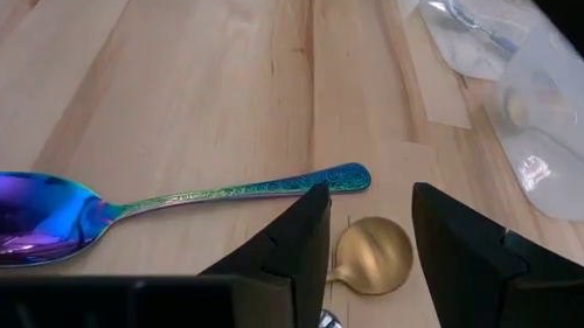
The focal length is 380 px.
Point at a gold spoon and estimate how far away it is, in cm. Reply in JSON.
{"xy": [373, 250], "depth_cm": 19.5}
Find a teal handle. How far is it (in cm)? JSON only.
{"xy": [347, 178], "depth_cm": 23.5}
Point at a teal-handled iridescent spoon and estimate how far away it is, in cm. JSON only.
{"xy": [41, 216], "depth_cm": 14.8}
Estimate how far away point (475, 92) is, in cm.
34.8
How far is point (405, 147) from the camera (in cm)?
27.4
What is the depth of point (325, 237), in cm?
8.5
